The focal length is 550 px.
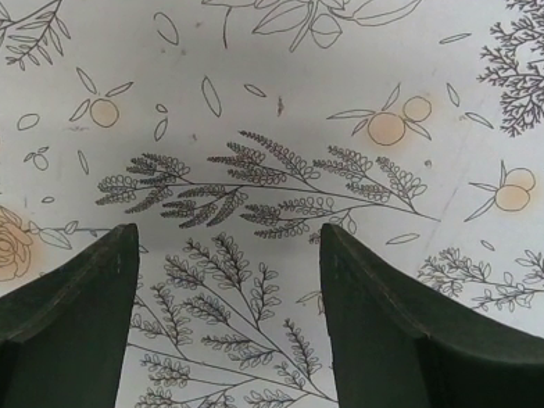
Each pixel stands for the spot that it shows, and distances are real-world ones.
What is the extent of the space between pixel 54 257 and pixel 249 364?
8.0 cm

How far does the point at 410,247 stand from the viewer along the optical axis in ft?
0.615

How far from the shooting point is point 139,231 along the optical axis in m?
0.184

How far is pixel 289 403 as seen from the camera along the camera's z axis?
0.211 meters

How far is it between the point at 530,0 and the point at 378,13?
4.4 cm

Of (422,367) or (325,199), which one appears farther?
(325,199)

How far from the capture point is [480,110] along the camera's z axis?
17.1 cm

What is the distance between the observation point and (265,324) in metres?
0.198

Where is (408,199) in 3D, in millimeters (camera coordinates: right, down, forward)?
(44, -2, 181)

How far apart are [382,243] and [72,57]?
4.60 inches

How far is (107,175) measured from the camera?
17.7 cm

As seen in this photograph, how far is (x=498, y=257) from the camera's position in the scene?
189mm

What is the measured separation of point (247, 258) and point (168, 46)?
0.075 m

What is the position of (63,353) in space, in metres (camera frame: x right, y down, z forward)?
(-0.033, 0.023, 0.085)

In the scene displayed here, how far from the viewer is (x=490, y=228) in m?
0.185

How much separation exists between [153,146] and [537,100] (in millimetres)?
120

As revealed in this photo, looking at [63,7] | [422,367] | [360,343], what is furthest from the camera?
[63,7]

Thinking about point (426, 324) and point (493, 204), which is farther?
point (493, 204)

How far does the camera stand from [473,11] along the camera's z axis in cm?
16.0

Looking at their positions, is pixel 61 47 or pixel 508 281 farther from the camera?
pixel 508 281

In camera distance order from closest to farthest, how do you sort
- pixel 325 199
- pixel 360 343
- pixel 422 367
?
pixel 422 367
pixel 360 343
pixel 325 199

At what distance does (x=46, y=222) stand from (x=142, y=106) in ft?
0.178

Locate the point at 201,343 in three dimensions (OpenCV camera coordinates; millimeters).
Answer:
(-26, 51, 201)
